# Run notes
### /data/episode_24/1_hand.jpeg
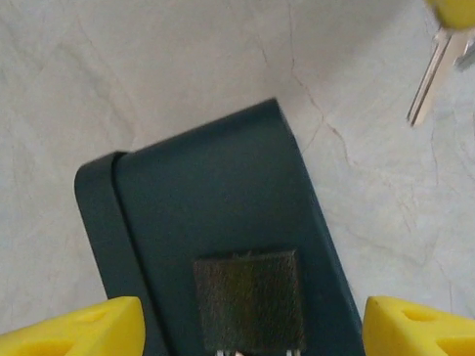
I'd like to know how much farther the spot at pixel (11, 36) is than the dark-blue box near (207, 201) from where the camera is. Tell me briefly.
Estimated 0.164 m.
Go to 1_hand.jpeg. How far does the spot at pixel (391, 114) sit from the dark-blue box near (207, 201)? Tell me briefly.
~0.153 m
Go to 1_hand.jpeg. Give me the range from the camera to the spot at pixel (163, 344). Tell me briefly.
0.130 m.
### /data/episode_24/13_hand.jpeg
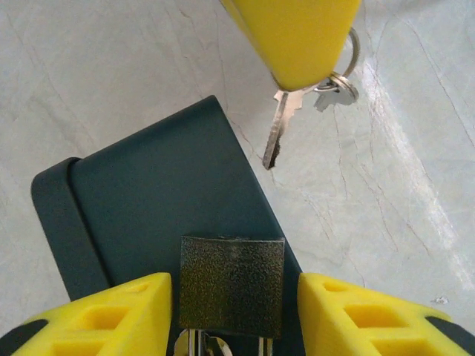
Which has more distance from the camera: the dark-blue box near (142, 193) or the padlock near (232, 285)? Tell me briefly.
I'd go with the dark-blue box.
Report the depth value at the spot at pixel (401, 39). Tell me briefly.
The spot at pixel (401, 39) sits about 0.220 m away.
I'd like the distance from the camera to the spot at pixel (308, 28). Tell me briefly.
About 0.070 m from the camera.
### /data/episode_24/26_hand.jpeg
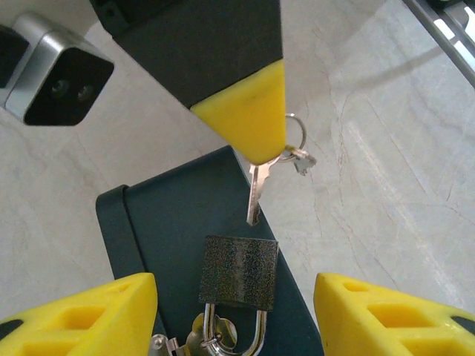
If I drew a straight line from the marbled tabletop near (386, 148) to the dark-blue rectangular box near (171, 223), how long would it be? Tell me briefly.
roughly 0.218 m
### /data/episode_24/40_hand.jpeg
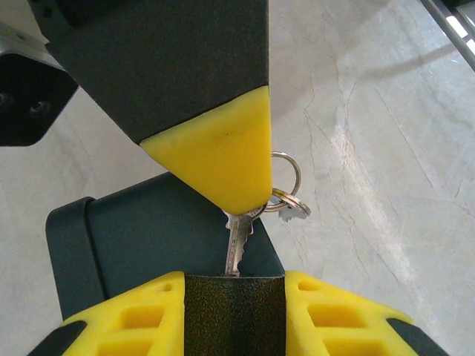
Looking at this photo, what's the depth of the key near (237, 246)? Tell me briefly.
Estimated at 0.095 m.
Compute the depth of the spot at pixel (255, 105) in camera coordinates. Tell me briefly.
Estimated at 0.069 m.
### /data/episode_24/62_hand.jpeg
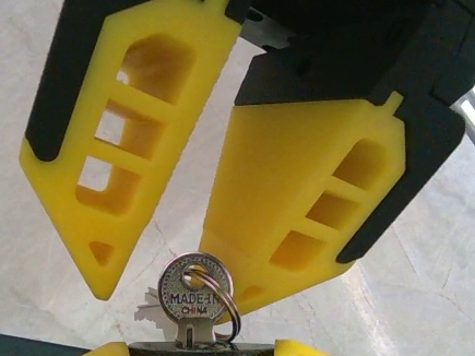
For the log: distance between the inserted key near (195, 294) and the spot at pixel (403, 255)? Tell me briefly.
I'd say 0.224 m.
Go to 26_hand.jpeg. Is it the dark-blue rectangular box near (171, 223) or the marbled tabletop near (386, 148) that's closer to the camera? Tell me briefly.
The dark-blue rectangular box.
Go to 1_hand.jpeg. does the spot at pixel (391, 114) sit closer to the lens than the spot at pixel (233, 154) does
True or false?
False
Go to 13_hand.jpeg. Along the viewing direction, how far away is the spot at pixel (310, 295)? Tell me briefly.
It's roughly 0.080 m from the lens.
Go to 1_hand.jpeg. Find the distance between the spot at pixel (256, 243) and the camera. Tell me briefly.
0.124 m.
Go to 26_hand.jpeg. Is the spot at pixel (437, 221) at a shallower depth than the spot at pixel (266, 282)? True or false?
False
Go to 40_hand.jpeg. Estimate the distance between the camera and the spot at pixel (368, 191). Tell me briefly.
The depth is 0.236 m.
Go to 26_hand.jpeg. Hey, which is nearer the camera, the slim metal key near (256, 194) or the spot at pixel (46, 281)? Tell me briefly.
Looks like the slim metal key near (256, 194).
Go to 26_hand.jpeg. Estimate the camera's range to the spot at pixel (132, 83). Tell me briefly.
Around 0.319 m.
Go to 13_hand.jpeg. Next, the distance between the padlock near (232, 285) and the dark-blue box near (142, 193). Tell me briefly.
0.048 m
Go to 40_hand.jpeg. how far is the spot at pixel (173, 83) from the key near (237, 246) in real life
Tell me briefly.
0.054 m
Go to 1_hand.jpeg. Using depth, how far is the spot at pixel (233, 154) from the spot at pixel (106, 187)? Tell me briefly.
Roughly 0.046 m.
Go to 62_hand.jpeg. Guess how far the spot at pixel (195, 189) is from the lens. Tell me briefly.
The depth is 0.290 m.
